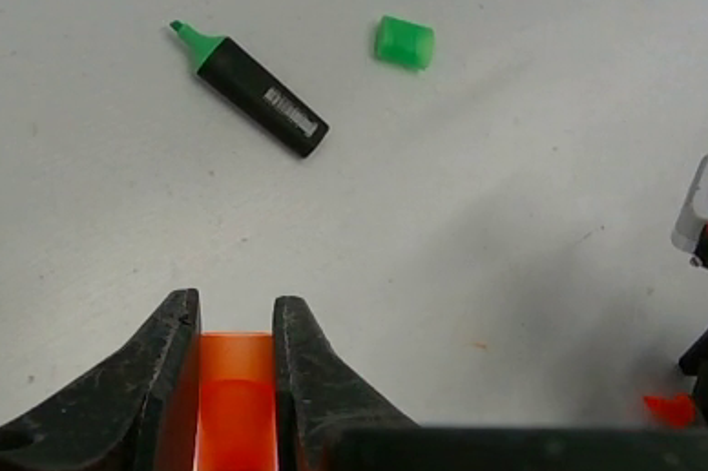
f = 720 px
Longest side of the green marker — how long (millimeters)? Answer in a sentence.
The length of the green marker is about 99 mm.
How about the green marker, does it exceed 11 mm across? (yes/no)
Yes
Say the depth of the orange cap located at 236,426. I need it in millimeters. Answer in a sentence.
The distance between the lens and the orange cap located at 236,426 is 115 mm.
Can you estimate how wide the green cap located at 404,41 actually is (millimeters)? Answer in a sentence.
To grasp the green cap located at 404,41, the gripper must open about 35 mm.
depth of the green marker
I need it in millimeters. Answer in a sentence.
The camera depth at the green marker is 374 mm.
